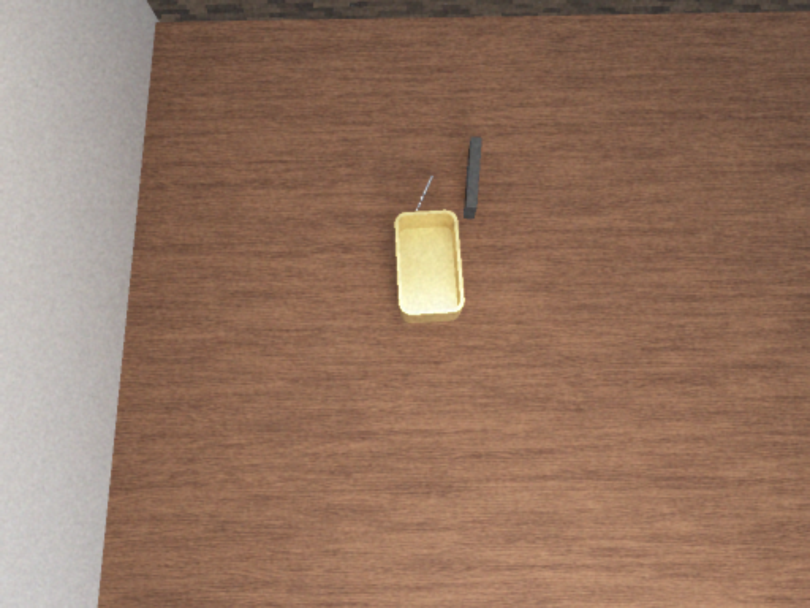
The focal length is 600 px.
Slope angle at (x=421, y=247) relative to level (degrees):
0°
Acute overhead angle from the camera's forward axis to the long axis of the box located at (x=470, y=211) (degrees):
7°
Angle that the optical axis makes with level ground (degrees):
76°
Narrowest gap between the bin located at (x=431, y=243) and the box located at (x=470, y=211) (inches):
1 in
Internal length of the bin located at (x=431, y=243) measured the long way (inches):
6 in
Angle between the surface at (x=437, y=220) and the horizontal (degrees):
87°
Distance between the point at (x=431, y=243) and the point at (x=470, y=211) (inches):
3 in
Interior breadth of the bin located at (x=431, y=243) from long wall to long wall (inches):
4 in
